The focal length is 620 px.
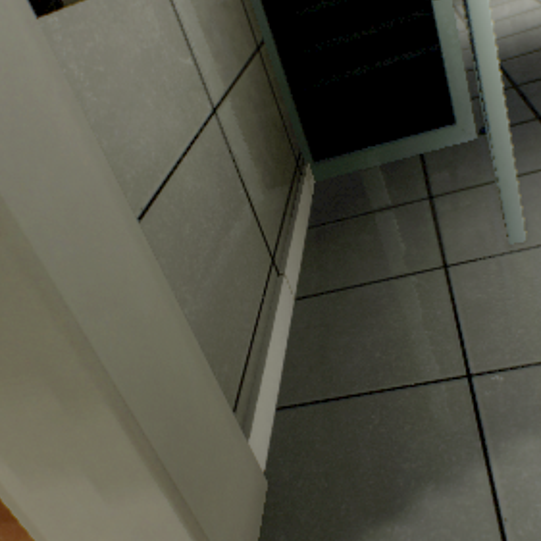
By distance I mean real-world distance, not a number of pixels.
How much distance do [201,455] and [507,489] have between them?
1.89 ft

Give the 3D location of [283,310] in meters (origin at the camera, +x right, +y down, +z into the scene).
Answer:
(0.04, 0.12, 1.84)

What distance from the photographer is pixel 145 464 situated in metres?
0.94

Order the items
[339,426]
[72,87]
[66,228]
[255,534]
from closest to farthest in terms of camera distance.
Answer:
[66,228]
[72,87]
[255,534]
[339,426]

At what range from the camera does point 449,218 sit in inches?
82.5

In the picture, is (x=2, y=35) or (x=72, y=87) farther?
(x=72, y=87)

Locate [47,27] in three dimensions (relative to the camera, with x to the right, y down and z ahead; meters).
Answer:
(-0.35, -0.38, 0.99)

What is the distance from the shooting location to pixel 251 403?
4.78ft

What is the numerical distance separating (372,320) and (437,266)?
30 cm

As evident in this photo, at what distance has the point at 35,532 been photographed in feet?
3.49

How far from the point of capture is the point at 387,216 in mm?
2260

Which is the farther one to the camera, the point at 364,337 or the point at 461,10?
the point at 461,10

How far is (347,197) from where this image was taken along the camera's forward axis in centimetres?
253

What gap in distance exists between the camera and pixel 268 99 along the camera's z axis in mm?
2366

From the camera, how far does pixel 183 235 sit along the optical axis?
1315mm

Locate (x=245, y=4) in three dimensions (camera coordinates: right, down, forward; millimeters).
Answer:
(-90, -1007, 2348)

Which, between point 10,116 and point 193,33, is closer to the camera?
point 10,116

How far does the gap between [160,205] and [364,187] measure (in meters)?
1.47

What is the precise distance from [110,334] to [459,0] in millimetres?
5266

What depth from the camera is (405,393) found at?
1.45 m

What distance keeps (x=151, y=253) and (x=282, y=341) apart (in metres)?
0.75

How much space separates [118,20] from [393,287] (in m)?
1.06

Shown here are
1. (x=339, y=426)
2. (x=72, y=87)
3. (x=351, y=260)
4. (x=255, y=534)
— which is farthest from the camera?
(x=351, y=260)
